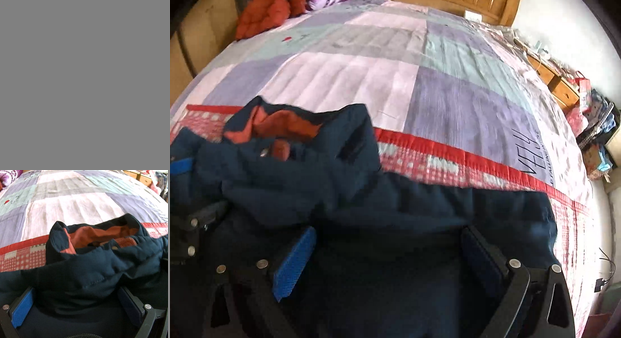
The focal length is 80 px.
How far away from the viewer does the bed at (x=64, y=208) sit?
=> 191 millimeters.
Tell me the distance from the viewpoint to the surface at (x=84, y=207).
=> Around 197 millimeters.
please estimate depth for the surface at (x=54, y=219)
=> The surface at (x=54, y=219) sits about 175 millimeters away.
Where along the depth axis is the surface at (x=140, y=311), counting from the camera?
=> I'd say 49 millimeters.
